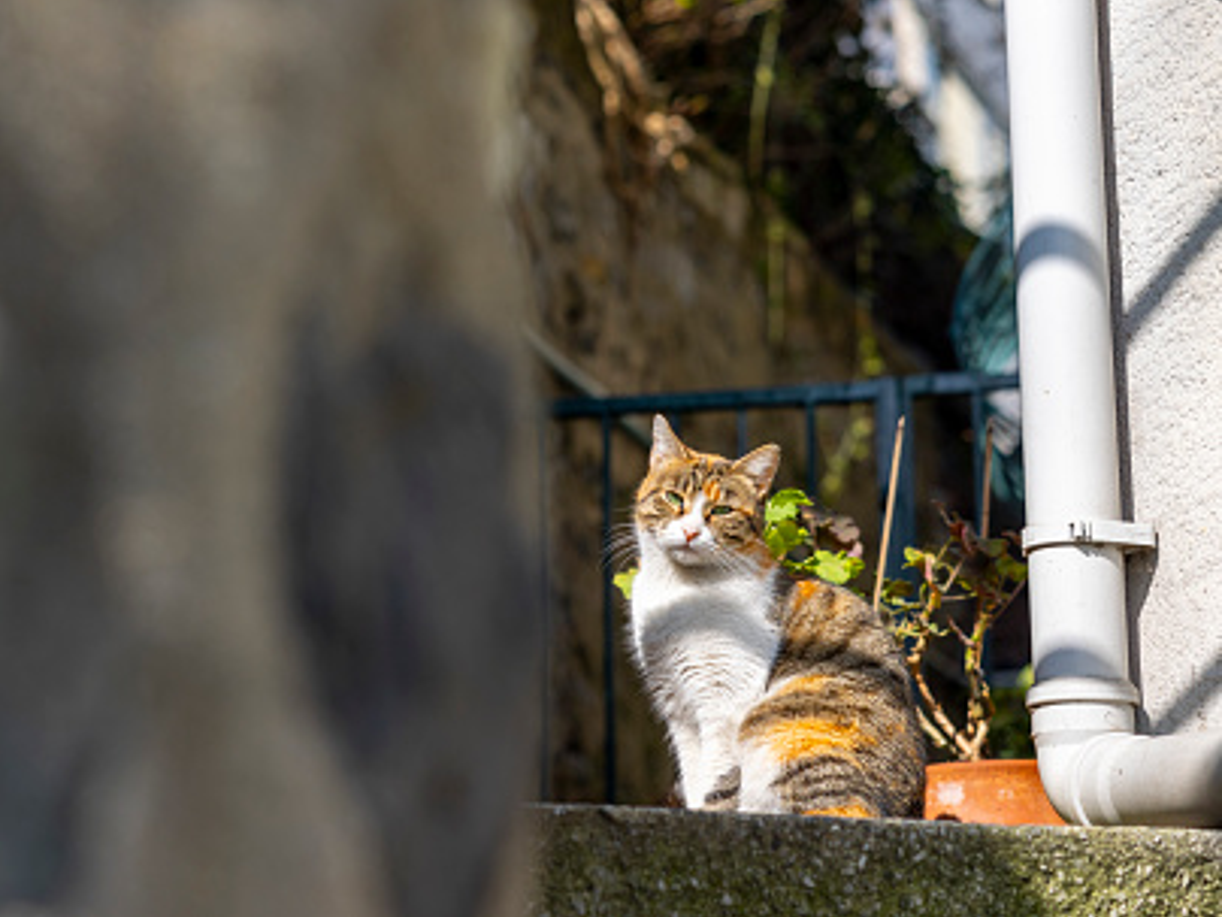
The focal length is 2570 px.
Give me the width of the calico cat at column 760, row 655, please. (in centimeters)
roughly 22.6 centimeters
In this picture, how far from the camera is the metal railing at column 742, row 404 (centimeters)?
316.2 centimeters from the camera.
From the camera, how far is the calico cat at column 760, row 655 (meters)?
Depth: 2.533 meters.
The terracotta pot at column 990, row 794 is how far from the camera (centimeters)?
Roughly 228.2 centimeters from the viewpoint.
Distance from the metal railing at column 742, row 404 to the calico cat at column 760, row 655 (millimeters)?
679 millimeters
